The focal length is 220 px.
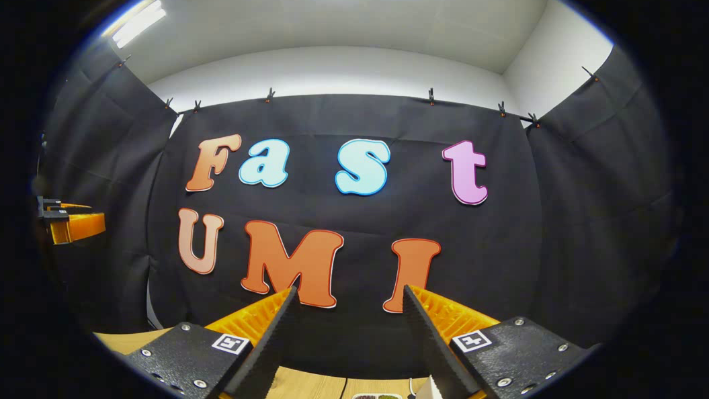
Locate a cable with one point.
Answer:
(342, 396)

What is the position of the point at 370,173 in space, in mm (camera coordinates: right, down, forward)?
(50, -89, 657)

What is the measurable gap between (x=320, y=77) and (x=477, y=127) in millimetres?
1133

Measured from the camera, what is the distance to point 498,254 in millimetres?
558

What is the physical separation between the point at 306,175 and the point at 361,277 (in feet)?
1.301

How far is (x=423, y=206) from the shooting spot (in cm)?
61.7

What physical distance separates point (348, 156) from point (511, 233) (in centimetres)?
62.0

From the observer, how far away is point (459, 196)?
0.610m

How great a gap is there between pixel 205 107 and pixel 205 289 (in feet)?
3.434

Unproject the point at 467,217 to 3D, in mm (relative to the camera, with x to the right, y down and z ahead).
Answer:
(345, 66, 596)

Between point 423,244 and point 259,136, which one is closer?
point 423,244

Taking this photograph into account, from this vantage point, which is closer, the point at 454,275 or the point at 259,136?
the point at 454,275

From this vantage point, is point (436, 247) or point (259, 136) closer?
point (436, 247)

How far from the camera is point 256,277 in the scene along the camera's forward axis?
0.611m

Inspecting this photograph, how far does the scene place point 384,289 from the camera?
0.583 meters

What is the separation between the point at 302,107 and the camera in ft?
2.596

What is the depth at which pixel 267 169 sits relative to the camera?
71.1 centimetres

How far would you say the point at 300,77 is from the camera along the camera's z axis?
1.274 metres
